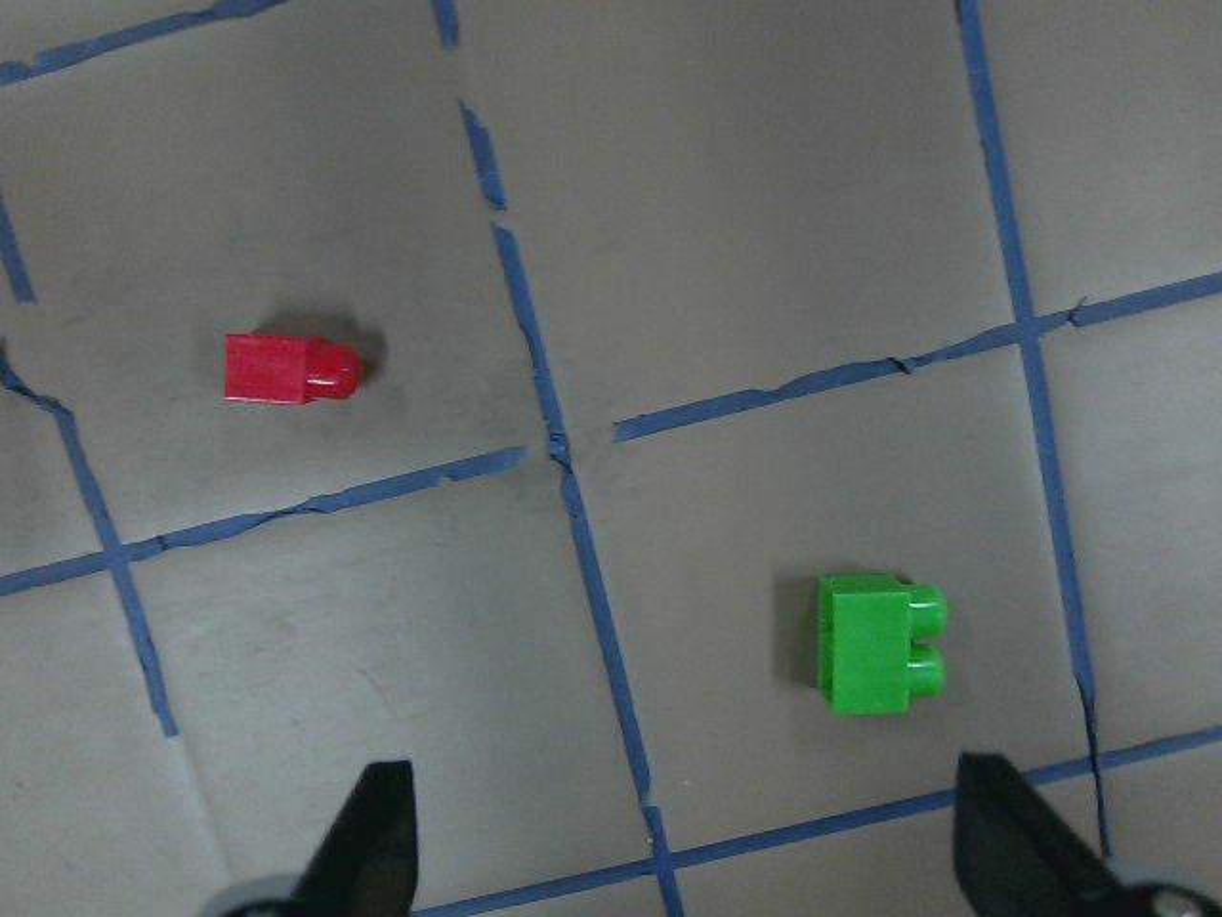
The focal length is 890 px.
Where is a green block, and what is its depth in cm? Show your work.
Pixel: (875, 616)
Opposite edges: (882, 575), (882, 713)
Span in pixels = 713 - 575 = 138 px
Physical span: about 6.7 cm
Depth = focal length * physical span / span in pixels = 890 * 6.7 / 138 = 43.2 cm
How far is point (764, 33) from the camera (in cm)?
41.7
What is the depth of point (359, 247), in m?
0.434
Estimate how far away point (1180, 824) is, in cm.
48.3
